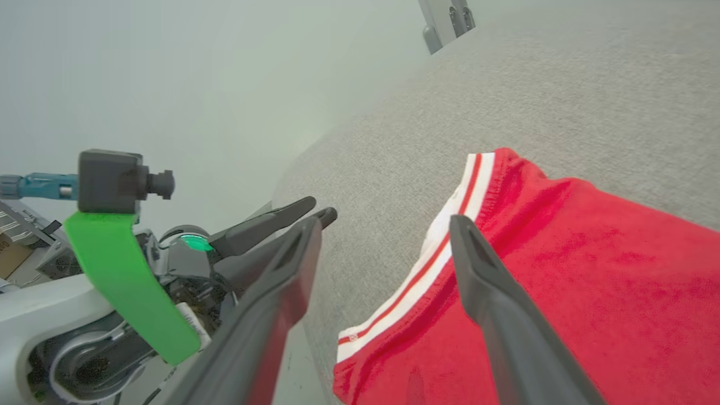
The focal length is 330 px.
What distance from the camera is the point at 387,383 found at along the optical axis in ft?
0.609

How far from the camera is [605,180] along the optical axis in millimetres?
195

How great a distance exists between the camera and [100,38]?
65.6 centimetres

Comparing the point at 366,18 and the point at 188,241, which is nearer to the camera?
the point at 188,241

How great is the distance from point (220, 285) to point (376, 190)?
0.556 ft

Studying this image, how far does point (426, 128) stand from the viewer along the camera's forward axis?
0.349 metres

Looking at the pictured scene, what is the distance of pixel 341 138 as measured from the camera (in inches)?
17.93

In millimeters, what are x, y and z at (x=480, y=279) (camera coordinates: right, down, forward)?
(29, 18, 77)

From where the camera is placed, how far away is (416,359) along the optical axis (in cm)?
18.3

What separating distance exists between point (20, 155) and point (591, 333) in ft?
3.115

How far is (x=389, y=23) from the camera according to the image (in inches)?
37.38

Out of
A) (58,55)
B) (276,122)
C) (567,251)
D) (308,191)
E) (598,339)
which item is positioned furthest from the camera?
(276,122)

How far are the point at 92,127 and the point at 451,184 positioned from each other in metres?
0.795

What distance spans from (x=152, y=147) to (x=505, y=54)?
0.763 metres

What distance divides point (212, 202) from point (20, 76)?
433 millimetres

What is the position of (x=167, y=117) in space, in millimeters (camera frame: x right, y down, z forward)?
(-441, -195, 762)

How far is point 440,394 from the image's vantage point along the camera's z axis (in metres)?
0.163

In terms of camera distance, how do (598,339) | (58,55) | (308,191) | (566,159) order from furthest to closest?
(58,55), (308,191), (566,159), (598,339)

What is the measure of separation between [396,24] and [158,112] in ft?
2.247

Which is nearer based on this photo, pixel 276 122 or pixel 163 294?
pixel 163 294

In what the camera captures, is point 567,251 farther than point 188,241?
No

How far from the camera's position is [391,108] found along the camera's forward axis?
0.435m

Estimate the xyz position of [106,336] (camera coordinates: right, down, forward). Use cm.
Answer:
(-13.7, 7.3, 17.9)
